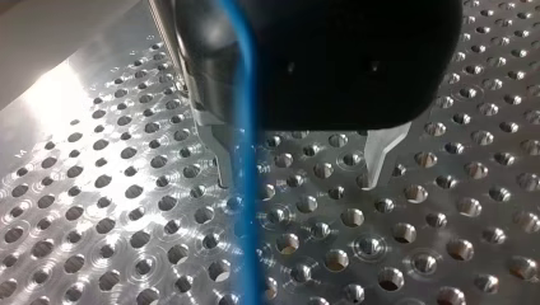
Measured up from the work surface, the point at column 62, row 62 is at 0.0 cm.
